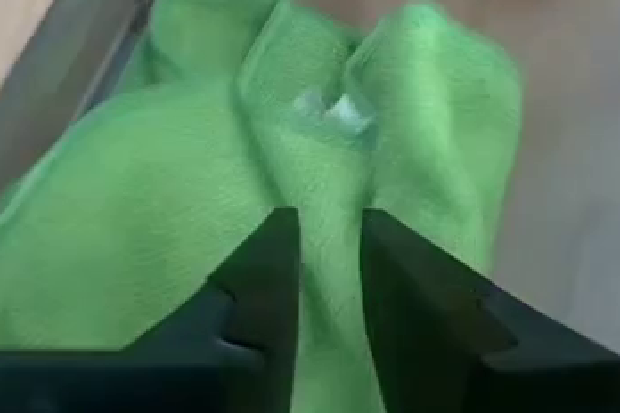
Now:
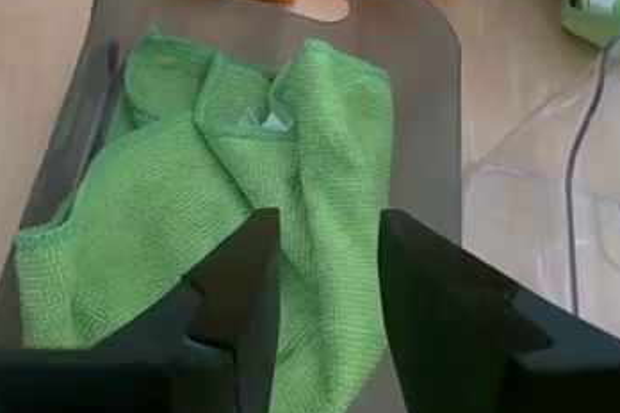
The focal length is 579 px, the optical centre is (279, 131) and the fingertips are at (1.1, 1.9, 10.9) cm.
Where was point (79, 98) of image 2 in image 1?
[87, 28]
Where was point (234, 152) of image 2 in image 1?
[281, 145]
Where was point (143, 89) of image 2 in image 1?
[173, 31]
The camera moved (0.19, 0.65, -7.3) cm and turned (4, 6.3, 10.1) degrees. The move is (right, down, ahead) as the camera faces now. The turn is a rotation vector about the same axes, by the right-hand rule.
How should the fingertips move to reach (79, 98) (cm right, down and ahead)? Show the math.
Same point in image 1: (87, 28)
Lens distortion: small
Without the rotation = (87, 28) rotated by (-4, -6.3, -10.1) degrees = (3, 108)
Disparity in x = 3 - 79 = -76 px
Pixels from centre = 3 - 279 = -276 px
Depth = (focal length * move right - pixels from centre * move ahead) / disparity = (579 * 0.19 - (-276) * (-7.3)) / (-76) = (110.01 - 2014.8) / (-76) = -1904.79 / (-76) = 25.1 cm
Right of the camera = (x - centre x) * depth / focal length = (79 - 279) * 25.1 / 579 = -8.7 cm
Down from the camera = (y - centre y) * depth / focal length = (98 - 131) * 25.1 / 579 = -1.4 cm
Offset = (right, down, depth) - fingertips = (-8.7, -1.4, 25.1) - (1.1, 1.9, 10.9) = (-9.8, -3.3, 14.2) cm
Between the fingers? no
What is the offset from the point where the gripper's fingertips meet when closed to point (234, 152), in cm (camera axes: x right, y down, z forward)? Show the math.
Same point in image 1: (281, 145)
Lens distortion: small
Without the rotation = (281, 145) rotated by (-4, -6.3, -10.1) degrees = (223, 191)
Disparity in y = 191 - 152 = 39 px
Pixels from centre = 191 - 131 = 60 px
Depth = (focal length * move down - pixels from centre * move ahead) / disparity = (579 * 0.65 - 60 * (-7.3)) / 39 = (376.35 - (-438)) / 39 = 814.35 / 39 = 20.9 cm
Right of the camera = (x - centre x) * depth / focal length = (234 - 279) * 20.9 / 579 = -1.6 cm
Down from the camera = (y - centre y) * depth / focal length = (152 - 131) * 20.9 / 579 = 0.8 cm
Offset = (right, down, depth) - fingertips = (-1.6, 0.8, 20.9) - (1.1, 1.9, 10.9) = (-2.7, -1.1, 10.0) cm
Between the fingers? no
